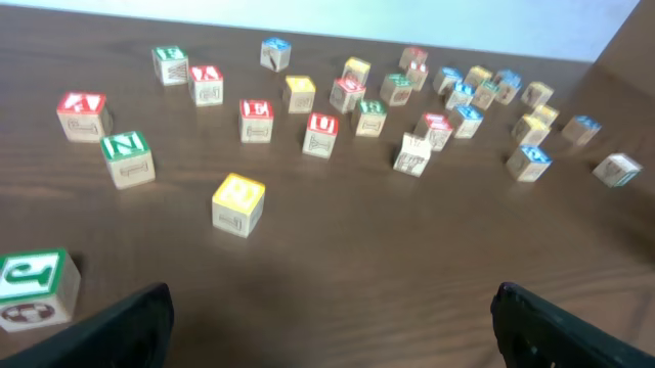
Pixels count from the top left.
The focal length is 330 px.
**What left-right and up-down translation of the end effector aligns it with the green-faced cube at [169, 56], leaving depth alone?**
0.176 metres to the left, 0.039 metres up

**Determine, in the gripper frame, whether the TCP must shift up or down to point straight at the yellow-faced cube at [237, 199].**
Down

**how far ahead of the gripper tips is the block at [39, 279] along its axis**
0.062 metres

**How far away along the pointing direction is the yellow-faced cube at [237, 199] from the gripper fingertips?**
0.141 metres

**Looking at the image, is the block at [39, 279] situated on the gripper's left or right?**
Left

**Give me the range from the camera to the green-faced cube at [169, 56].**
0.362 metres

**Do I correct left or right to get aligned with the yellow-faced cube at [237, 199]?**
Left

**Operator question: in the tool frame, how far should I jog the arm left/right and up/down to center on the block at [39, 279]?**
0.152 metres to the left, 0.049 metres down

